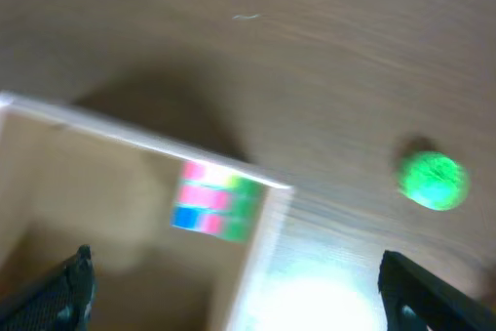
**Question:** Tell me whether the jaws would still fall short of the green round latticed toy once pushed 9.9 centimeters along their axis.
**Answer:** yes

**Question:** Is the gripper currently to the right of the green round latticed toy, so that it must move left?
**Answer:** no

